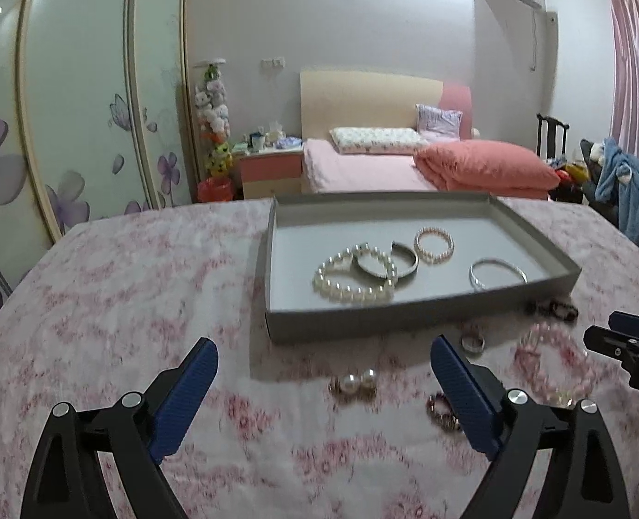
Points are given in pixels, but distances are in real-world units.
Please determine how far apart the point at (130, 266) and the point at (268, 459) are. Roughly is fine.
I get 27 centimeters.
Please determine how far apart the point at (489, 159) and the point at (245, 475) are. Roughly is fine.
I get 141 centimeters.
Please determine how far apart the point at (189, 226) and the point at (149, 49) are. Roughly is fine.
I get 157 centimeters.
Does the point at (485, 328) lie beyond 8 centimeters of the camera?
Yes.
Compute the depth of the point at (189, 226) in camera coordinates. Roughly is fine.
36 centimeters.
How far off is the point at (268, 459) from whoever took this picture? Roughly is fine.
Around 13 centimeters.
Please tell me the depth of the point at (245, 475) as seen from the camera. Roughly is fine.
Maybe 12 centimeters.
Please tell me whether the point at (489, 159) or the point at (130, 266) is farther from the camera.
The point at (489, 159) is deeper.
